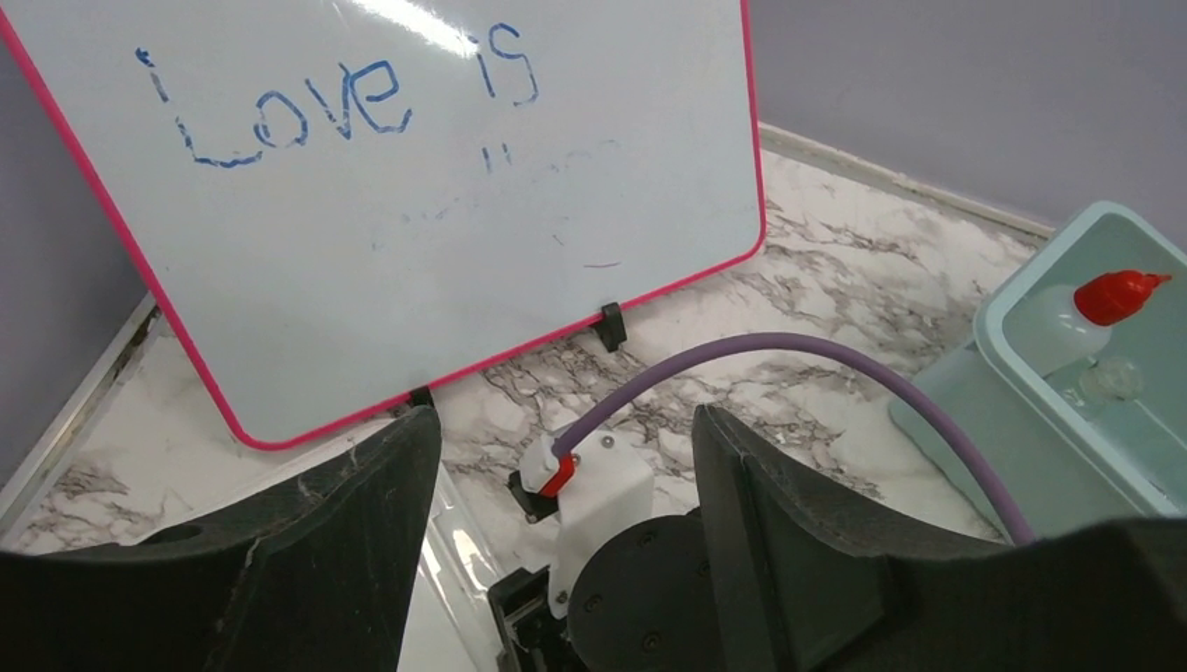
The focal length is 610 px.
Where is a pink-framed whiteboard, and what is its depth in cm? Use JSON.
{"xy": [398, 175], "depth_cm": 36.4}
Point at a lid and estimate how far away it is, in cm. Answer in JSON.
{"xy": [1114, 294], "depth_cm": 42.0}
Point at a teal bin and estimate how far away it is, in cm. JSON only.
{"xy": [1089, 472], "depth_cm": 36.5}
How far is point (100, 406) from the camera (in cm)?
39.7
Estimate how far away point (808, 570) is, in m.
0.073
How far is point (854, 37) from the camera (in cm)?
54.4
